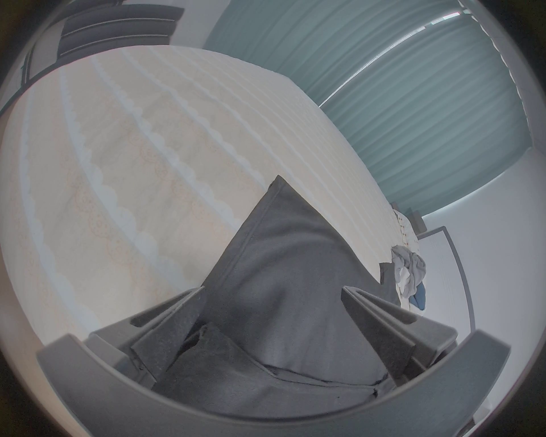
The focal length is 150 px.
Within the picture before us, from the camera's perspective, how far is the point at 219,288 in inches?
4.52

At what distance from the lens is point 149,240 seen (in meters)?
0.098

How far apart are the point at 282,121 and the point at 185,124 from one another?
0.271m

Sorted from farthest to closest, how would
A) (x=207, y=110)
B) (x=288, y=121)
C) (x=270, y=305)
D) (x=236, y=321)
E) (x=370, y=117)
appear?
(x=370, y=117) → (x=288, y=121) → (x=207, y=110) → (x=270, y=305) → (x=236, y=321)

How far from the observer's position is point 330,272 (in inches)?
8.18

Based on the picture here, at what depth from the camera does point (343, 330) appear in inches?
7.06

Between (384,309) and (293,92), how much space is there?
0.956m

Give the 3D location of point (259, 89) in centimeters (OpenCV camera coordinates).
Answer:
(-3.8, -41.3, 37.6)

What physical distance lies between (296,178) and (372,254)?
1.040 feet

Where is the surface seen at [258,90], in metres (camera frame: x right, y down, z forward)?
(-0.041, -0.387, 0.358)

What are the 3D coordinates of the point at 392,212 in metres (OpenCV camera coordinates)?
(1.073, -0.052, 1.086)

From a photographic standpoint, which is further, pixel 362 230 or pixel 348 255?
pixel 362 230

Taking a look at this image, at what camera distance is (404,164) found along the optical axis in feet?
3.712

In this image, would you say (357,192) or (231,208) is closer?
(231,208)

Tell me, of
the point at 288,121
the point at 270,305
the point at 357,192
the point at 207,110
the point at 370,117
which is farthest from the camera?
the point at 370,117

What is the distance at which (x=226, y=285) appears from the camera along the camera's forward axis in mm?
119

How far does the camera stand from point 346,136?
4.041ft

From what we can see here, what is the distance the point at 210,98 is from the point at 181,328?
0.326 m

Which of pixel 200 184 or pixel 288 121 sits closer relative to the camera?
pixel 200 184

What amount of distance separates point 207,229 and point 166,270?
0.052 m

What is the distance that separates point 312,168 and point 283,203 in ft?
0.594

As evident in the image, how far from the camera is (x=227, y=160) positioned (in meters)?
0.181

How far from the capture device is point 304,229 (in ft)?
0.674
